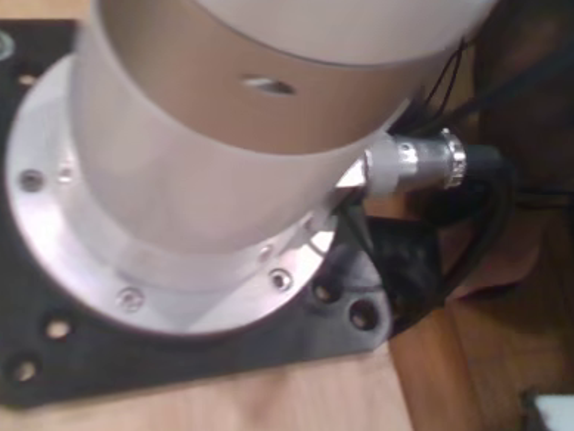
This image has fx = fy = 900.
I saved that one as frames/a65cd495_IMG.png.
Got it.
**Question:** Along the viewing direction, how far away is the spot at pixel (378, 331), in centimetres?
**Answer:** Approx. 34.3 centimetres.

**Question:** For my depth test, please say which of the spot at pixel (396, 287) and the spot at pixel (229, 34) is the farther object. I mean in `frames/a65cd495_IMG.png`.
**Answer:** The spot at pixel (396, 287).

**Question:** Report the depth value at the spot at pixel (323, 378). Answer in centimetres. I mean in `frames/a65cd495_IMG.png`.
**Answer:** Approx. 33.4 centimetres.

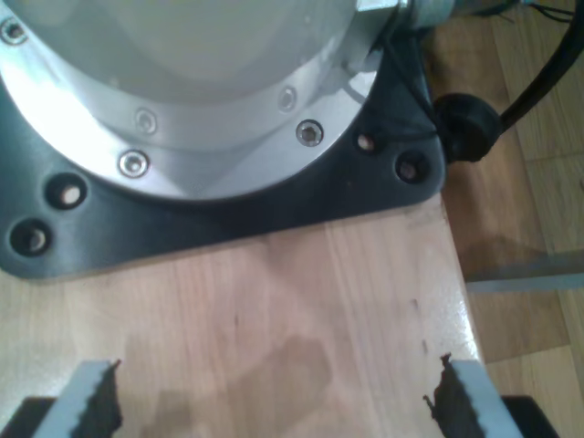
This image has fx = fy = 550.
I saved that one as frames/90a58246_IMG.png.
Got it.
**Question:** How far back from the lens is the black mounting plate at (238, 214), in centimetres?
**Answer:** Approx. 16.4 centimetres.

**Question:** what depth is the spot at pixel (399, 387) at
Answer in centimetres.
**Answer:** Approx. 18.6 centimetres.

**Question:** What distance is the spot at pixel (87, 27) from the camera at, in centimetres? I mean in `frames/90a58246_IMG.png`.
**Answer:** Approx. 7.6 centimetres.

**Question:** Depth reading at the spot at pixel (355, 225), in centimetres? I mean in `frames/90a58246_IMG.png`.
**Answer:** Approx. 19.1 centimetres.

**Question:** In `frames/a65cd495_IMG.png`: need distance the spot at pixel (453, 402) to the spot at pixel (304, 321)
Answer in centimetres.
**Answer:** Approx. 92.5 centimetres.

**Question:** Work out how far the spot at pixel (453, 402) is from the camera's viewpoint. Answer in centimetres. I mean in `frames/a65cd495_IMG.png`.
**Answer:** Approx. 120.4 centimetres.

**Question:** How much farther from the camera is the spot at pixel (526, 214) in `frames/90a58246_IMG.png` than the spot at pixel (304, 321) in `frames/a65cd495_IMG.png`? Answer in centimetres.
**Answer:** 68.9 centimetres.

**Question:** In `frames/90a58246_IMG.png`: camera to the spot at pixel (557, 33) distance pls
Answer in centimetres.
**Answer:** Approx. 113.2 centimetres.

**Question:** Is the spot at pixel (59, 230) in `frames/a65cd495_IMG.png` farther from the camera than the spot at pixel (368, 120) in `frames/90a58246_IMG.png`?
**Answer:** Yes.

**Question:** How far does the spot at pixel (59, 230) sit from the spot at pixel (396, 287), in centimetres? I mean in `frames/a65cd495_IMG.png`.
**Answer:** Approx. 13.2 centimetres.

